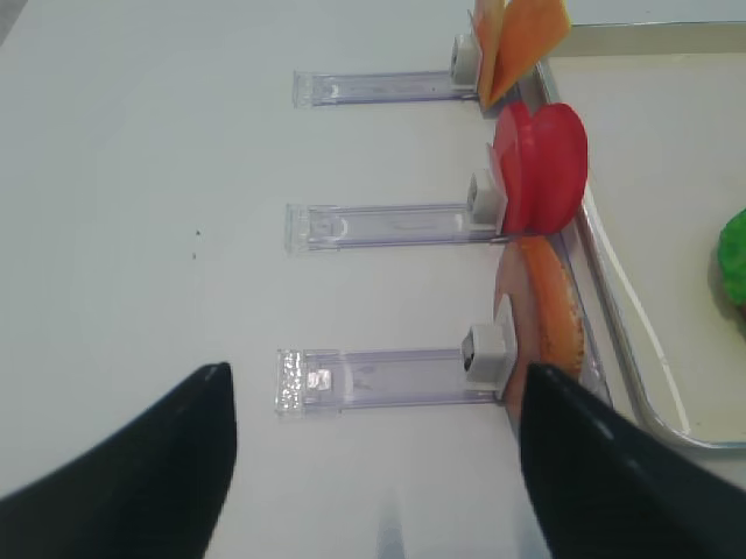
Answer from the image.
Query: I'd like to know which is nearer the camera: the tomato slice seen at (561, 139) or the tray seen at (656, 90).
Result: The tomato slice is closest.
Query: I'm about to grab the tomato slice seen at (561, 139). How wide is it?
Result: 2.7 centimeters, roughly.
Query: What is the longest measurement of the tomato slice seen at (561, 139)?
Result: It's 7.7 centimeters long.
